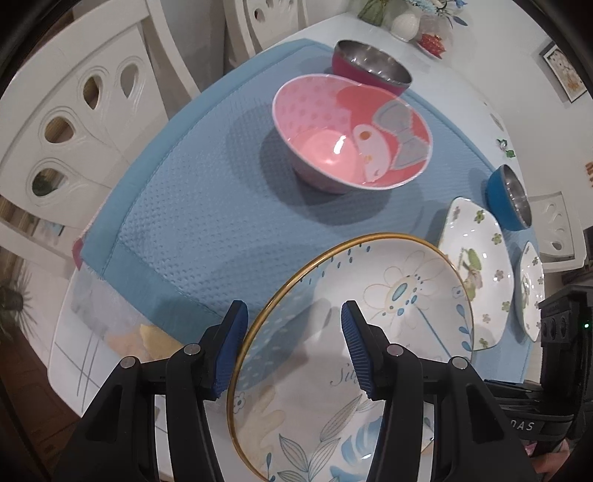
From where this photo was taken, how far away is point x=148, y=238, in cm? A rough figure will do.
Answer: 16 centimeters.
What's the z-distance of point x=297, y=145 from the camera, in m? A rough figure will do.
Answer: 0.20 meters.
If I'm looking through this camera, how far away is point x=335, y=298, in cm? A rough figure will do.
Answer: 13 centimeters.
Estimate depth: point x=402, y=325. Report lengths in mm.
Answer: 154 millimeters.
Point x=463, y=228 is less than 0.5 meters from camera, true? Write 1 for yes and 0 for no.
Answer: 1
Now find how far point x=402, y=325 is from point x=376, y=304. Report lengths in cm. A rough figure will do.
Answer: 3 centimeters.
